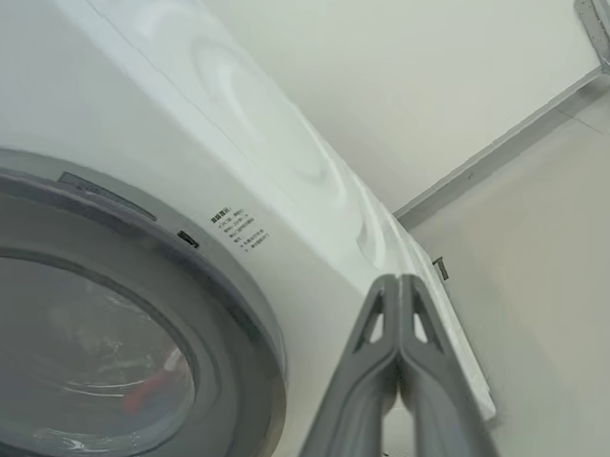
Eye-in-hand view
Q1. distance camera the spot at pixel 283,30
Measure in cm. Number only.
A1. 81.4

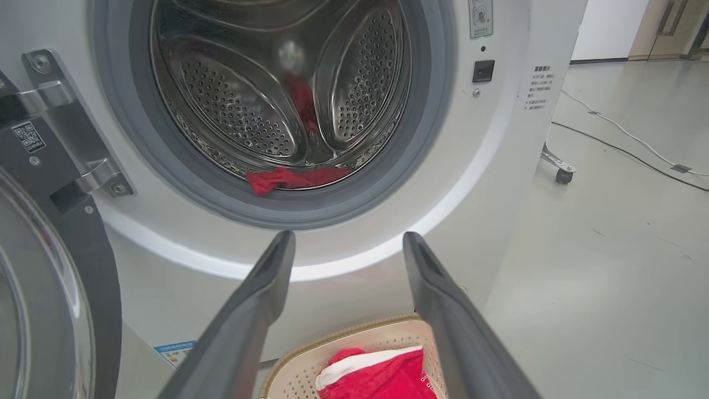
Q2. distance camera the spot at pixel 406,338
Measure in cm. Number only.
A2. 39.6

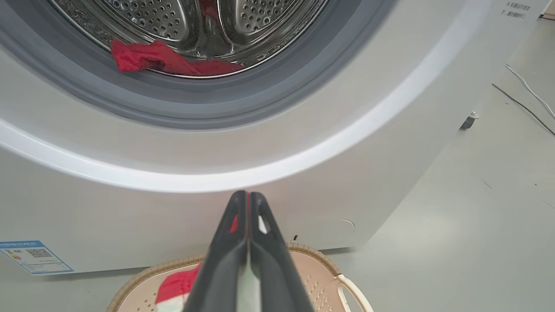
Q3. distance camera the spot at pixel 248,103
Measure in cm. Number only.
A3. 23.6

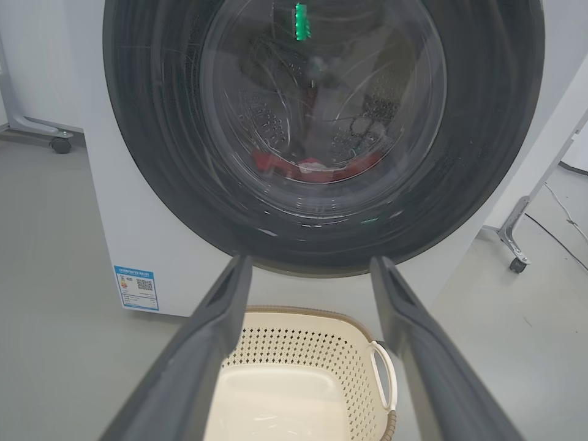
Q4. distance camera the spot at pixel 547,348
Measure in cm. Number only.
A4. 71.8

